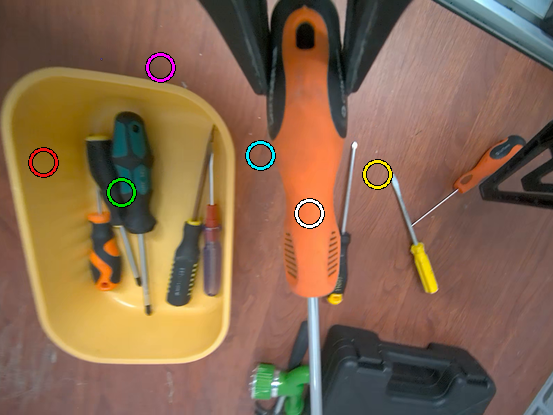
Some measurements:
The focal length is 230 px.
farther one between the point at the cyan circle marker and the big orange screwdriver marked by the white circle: point at the cyan circle marker
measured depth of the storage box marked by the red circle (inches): 8.7
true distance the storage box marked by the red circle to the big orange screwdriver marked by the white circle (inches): 9.8
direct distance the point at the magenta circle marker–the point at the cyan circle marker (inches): 4.8
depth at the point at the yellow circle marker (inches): 10.5
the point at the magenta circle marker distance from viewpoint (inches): 9.6
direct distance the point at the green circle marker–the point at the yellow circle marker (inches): 10.7
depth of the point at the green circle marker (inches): 9.7
